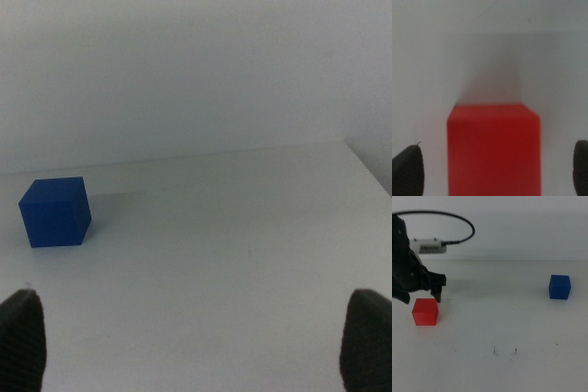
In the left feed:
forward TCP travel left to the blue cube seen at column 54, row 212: 0.33 metres
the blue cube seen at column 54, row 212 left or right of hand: left
